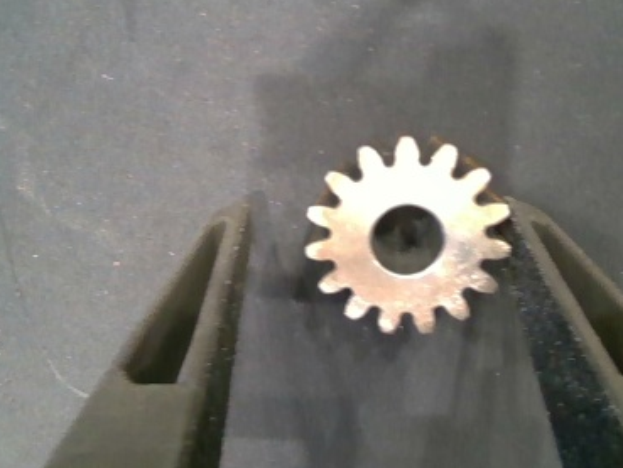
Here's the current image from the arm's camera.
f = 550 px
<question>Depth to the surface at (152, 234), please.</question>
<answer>14.5 centimeters</answer>
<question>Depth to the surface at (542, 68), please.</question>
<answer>12.2 centimeters</answer>
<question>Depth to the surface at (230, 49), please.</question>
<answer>13.1 centimeters</answer>
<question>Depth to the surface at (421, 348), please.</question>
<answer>14.4 centimeters</answer>
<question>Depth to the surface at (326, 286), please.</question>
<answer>11.5 centimeters</answer>
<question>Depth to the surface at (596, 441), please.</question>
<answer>7.6 centimeters</answer>
